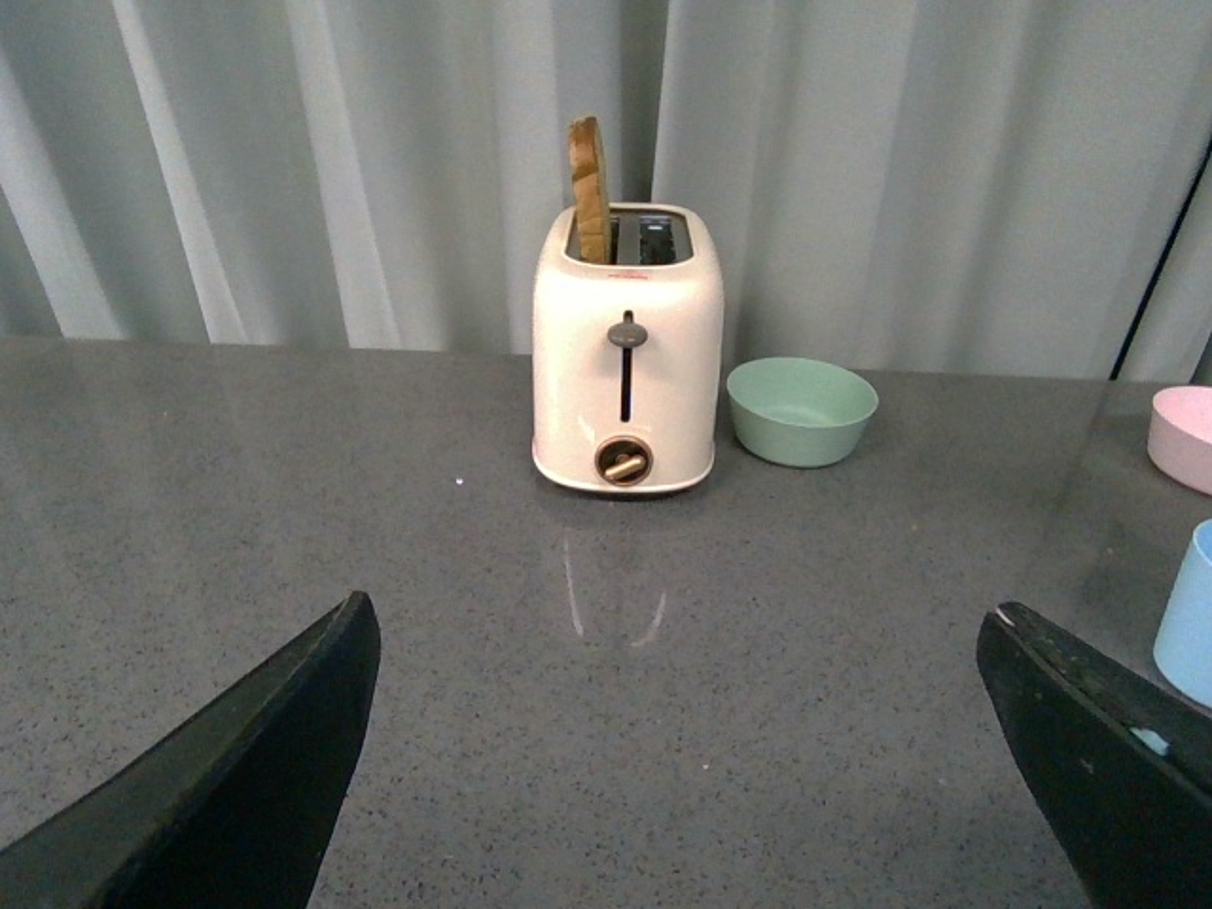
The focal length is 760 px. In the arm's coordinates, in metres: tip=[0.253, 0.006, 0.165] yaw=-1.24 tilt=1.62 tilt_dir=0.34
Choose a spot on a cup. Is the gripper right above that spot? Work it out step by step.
Cup: at (1184, 635)
Where the gripper would land: below the image
Error right in the image ≈ 0.309 m
Error up in the image ≈ 0.238 m
Image right, in the arm's axes = (cos(yaw), sin(yaw)) = (cos(-1.24), sin(-1.24)) = (0.325, -0.946)
Image up, in the arm's axes = (-sin(yaw), cos(yaw)) = (0.946, 0.325)
Move = error right * image right + error up * image up = 0.309 * (0.325, -0.946) + 0.238 * (0.946, 0.325) = (0.326, -0.215) m
New position = tip + move = (0.253, 0.006) + (0.326, -0.215) = (0.579, -0.209) m
Distance to move = sqrt(0.326^2 + (-0.215)^2) = 0.391 m
Lined up (within 0.02 m)? 0.391 >= 0.02, so no
